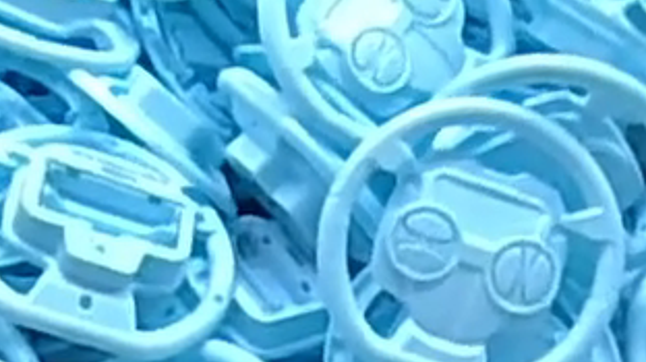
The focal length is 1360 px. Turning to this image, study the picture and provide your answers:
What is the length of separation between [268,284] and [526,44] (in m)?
0.14

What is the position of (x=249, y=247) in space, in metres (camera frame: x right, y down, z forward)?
(-0.029, 0.026, 0.537)

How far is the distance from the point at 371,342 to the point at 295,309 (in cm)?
4.6

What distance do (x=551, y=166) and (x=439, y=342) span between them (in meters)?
0.07

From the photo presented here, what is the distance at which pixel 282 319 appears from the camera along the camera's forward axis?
503 mm

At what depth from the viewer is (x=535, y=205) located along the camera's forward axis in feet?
1.56

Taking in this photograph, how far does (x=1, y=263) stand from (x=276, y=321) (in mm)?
101

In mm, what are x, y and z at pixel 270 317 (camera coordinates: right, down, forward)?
(-19, 50, 502)

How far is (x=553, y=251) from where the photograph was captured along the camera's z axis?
47.5 centimetres

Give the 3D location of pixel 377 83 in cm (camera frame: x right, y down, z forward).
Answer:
(2.0, -3.6, 50.2)

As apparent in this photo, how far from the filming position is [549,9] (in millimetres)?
519

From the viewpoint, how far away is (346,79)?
0.50 metres

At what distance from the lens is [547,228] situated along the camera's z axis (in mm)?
475

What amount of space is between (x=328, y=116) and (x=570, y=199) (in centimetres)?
9.2

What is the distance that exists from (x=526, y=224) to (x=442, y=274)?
35mm

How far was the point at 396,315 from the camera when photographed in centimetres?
47.8

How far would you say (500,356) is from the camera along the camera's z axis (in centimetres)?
48.0

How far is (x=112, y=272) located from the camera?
464 mm
